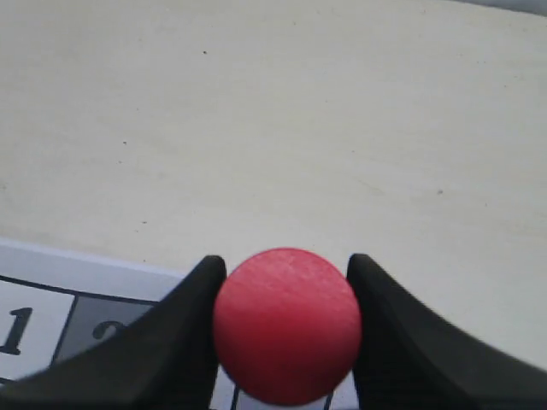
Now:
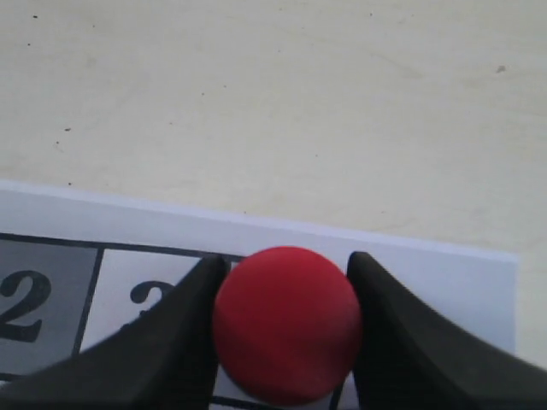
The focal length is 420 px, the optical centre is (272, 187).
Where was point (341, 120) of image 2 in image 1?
[328, 238]
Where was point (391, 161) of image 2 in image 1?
hidden
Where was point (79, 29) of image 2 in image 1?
[158, 170]
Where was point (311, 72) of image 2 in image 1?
[309, 205]
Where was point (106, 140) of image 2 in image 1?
[174, 246]
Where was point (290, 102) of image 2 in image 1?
[295, 224]
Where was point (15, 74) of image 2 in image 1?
[115, 199]
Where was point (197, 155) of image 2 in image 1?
[234, 258]
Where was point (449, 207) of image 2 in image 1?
hidden
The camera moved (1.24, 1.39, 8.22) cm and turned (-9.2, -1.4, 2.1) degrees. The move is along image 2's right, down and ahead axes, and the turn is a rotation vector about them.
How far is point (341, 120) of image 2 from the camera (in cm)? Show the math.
Match in image 1: (328, 238)
Lens distortion: small
Without the rotation = (328, 238) rotated by (9.2, 1.4, -2.1) degrees = (339, 168)
Disparity in y = 168 - 120 = 48 px
Pixels from centre = 168 - 187 = -19 px
Depth = (focal length * move down - pixels from centre * move ahead) / disparity = (420 * 1.39 - (-19) * 8.22) / 48 = (583.8 - (-156.18)) / 48 = 739.98 / 48 = 15.4 cm
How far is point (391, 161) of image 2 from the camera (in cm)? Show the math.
Match in image 1: hidden, so can't triangulate
Depth by eye ≈ 15.0 cm
